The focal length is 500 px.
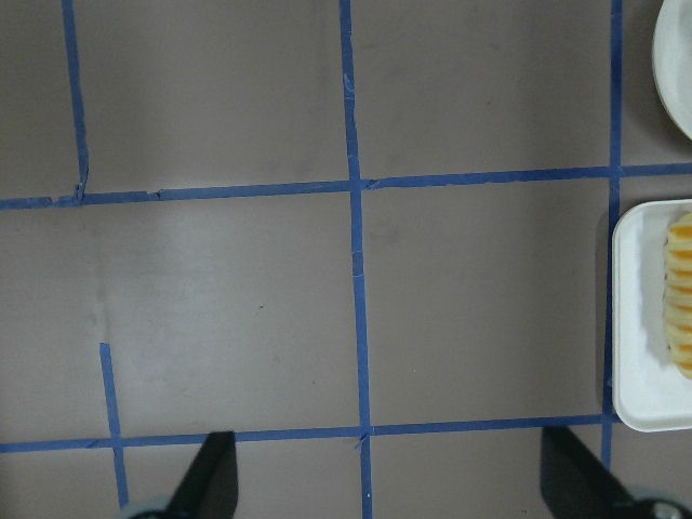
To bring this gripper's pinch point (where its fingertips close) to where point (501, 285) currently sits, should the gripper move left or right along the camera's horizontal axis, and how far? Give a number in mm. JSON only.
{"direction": "right", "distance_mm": 133}

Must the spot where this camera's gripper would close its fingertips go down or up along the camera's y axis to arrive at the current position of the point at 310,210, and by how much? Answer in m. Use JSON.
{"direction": "up", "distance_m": 0.103}

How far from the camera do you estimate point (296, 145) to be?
0.456 metres

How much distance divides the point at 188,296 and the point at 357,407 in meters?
0.194

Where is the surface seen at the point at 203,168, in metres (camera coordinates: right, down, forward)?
(-0.132, -0.083, 0.459)

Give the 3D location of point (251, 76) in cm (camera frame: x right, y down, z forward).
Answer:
(-8.6, -16.3, 44.8)

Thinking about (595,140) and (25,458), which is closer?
(595,140)

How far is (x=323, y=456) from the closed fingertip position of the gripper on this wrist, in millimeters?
368

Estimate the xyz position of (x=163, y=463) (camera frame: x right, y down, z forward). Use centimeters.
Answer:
(-18.3, 20.2, 49.9)

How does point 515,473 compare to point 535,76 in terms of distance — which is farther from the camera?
point 515,473

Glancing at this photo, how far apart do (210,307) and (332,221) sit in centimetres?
14.2

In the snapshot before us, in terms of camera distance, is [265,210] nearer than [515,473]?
Yes

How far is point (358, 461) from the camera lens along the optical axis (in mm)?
500

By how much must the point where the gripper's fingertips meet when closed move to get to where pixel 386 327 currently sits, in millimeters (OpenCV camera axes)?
(25, 7, 321)

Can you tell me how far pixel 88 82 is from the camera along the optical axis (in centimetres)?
44.7

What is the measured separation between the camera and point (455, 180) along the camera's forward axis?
46.1cm

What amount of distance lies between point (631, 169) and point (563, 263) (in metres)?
0.105

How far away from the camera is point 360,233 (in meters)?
0.468

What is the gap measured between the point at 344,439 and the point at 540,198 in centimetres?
29.8

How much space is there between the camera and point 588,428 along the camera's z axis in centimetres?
49.6

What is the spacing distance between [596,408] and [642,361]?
63 millimetres

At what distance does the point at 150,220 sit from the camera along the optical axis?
1.524 feet

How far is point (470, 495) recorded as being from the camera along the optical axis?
1.659 feet

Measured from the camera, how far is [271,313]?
1.569 ft

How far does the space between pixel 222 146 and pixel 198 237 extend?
0.086 metres
